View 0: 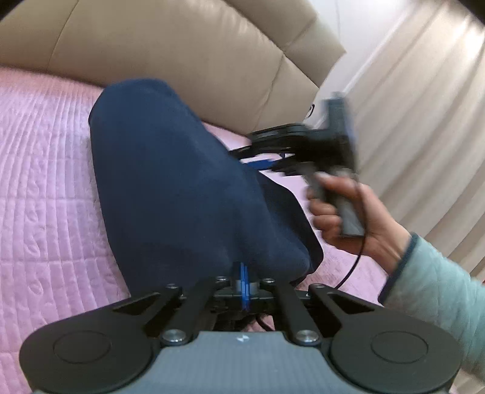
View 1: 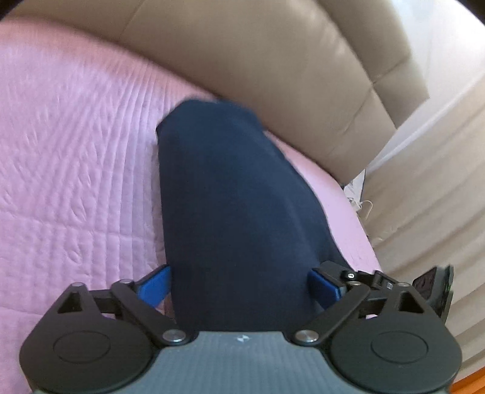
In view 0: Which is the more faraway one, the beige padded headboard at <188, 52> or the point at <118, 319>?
The beige padded headboard at <188, 52>.
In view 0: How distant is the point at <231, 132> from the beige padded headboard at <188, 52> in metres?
0.298 m.
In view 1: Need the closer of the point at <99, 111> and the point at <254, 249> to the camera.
The point at <254, 249>.
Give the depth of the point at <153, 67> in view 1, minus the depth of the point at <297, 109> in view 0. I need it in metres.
-0.505 m.
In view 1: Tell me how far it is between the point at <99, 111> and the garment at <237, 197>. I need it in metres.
0.198 m.
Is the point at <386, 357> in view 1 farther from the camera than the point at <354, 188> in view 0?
No.
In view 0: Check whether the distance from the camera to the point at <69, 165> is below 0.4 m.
Yes.
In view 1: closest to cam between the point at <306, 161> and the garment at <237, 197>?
The garment at <237, 197>.
